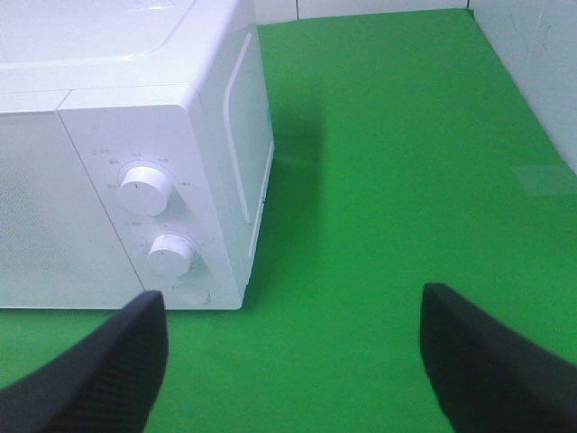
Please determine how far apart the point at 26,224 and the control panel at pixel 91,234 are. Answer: 5 centimeters
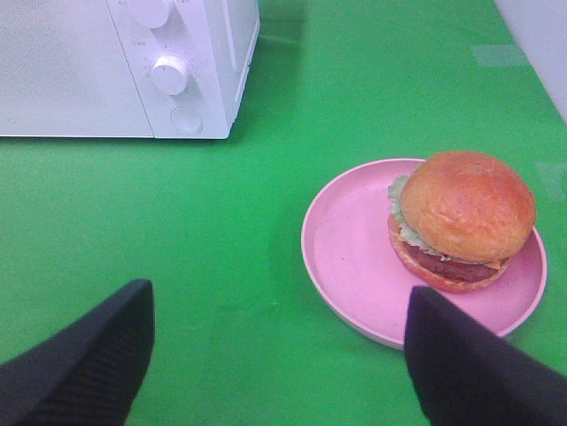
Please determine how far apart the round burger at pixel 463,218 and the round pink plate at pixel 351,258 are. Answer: 11 centimeters
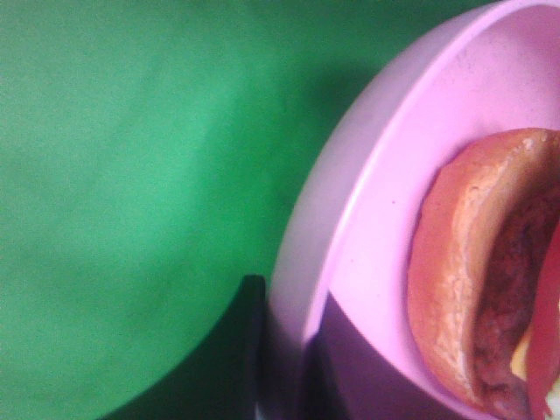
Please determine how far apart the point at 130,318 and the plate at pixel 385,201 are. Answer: 12 centimeters
